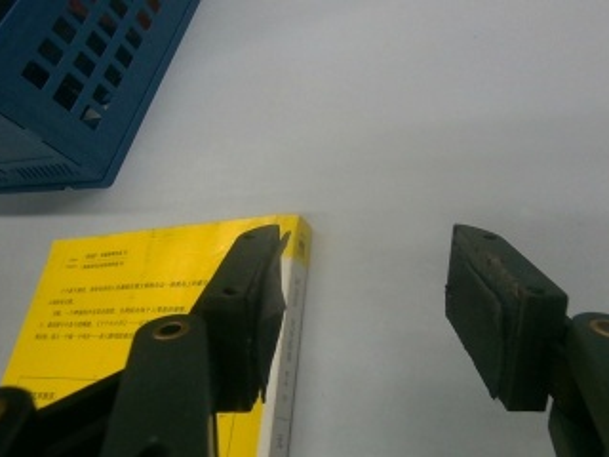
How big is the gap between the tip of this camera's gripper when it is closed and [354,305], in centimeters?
5.6

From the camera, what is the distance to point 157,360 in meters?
0.06

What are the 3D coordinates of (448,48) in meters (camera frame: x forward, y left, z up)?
(0.202, -0.072, 0.090)

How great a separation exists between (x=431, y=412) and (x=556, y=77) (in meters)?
0.14

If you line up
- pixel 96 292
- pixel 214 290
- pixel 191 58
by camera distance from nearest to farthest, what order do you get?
pixel 214 290, pixel 96 292, pixel 191 58

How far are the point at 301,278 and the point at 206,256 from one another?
45 millimetres

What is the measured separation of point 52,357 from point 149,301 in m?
0.06

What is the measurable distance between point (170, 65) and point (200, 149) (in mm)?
104

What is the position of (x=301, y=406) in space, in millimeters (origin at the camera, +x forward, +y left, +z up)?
(153, 1, -66)

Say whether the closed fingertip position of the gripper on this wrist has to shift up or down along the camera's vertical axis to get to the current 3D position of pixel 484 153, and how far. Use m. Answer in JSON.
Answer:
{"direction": "up", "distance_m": 0.038}

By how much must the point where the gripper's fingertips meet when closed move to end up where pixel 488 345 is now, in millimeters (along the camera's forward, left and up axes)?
(-34, -20, -16)

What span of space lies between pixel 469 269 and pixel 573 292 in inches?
2.80

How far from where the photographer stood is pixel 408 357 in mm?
145

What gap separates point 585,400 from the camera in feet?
0.19

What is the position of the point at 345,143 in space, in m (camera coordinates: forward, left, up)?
(0.202, -0.020, 0.042)

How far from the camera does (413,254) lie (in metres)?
0.16

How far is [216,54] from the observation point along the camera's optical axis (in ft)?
0.96

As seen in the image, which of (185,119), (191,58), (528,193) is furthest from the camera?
(191,58)

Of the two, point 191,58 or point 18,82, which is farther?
point 191,58

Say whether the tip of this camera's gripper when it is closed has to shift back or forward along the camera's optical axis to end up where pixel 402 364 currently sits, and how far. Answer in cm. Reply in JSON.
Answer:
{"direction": "forward", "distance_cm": 3.3}

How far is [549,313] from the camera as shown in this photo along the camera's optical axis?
6.7 centimetres

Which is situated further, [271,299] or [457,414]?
[457,414]

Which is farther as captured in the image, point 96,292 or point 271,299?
point 96,292

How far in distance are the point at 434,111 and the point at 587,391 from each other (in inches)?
6.04

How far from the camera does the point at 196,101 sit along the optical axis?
0.899ft

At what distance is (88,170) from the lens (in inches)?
10.28

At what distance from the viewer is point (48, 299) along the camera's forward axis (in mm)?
213
